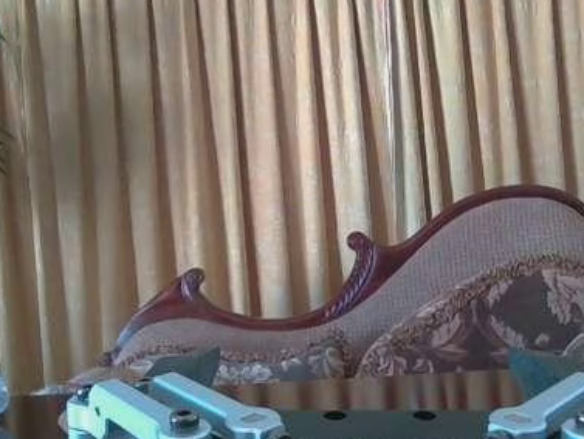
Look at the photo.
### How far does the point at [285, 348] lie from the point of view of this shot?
That's 187.6 centimetres.

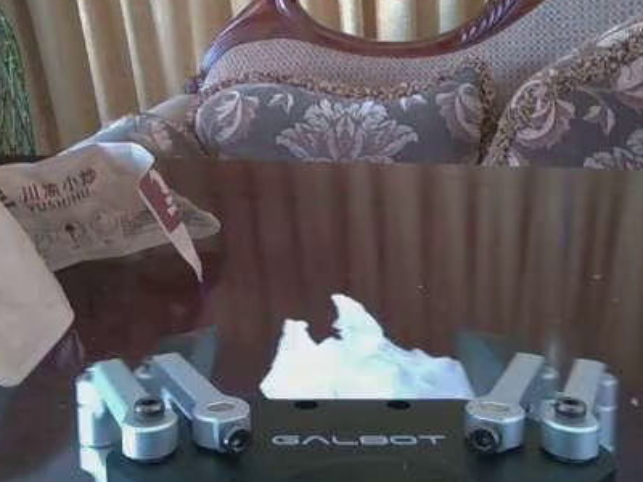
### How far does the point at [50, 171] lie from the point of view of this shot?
That's 32.0 centimetres.

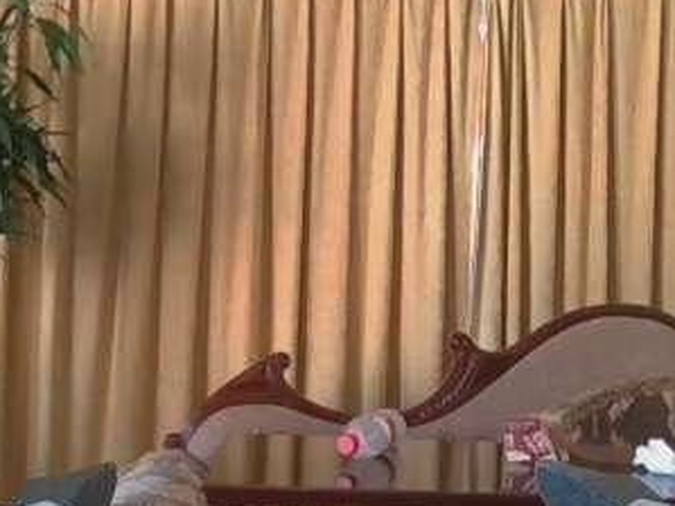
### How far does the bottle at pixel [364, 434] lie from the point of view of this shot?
That's 134.1 centimetres.

